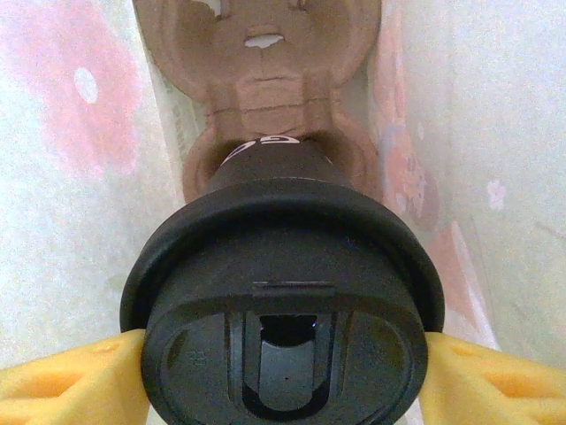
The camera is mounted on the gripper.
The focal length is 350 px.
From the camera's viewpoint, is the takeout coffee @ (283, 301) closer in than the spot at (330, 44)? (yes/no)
yes
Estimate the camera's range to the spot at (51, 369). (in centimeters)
The spot at (51, 369) sits about 7.1 centimeters away.
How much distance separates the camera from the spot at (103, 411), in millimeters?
It's 67 millimeters away.
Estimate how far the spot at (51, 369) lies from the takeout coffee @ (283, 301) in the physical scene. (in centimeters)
Estimated: 5.0 centimeters.
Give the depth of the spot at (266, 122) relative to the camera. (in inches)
Estimated at 6.8 inches.
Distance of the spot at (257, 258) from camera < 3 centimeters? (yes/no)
no
